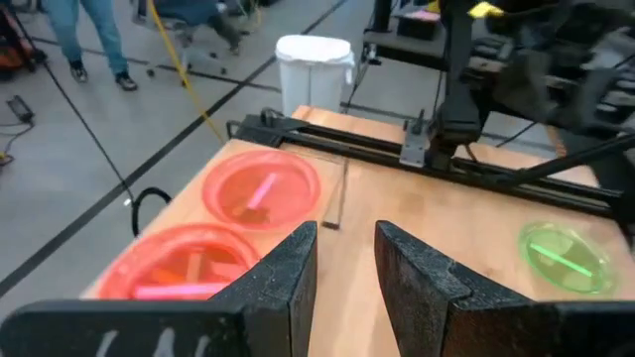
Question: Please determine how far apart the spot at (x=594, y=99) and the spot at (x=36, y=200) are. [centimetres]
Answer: 230.9 cm.

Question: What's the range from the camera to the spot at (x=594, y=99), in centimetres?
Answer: 29.3 cm.

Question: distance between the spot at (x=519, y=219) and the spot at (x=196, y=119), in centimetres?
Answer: 222.4 cm.

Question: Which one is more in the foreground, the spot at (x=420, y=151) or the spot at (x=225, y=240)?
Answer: The spot at (x=225, y=240).

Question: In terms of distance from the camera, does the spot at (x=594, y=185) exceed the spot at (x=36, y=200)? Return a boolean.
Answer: False

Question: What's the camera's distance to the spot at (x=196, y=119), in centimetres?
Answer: 234.9 cm.

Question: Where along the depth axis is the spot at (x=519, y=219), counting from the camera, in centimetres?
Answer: 61.3 cm.

